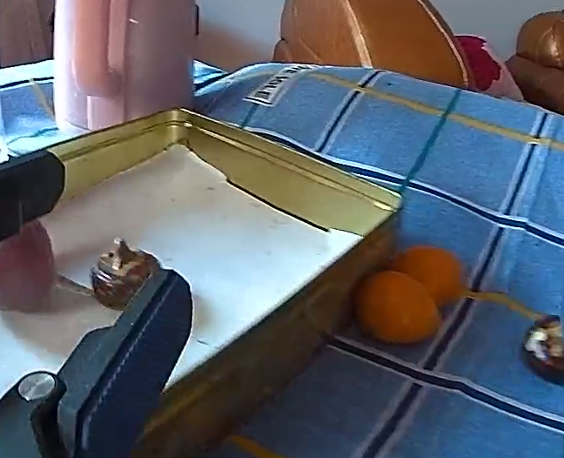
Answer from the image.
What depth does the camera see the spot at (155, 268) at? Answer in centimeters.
27.0 centimeters.
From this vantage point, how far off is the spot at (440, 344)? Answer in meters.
0.266 meters.
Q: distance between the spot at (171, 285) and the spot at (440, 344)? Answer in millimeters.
189 millimeters.
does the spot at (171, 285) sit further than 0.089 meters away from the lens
Yes.
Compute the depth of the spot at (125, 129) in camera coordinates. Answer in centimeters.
35.7 centimeters.
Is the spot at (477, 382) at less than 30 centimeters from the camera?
Yes.
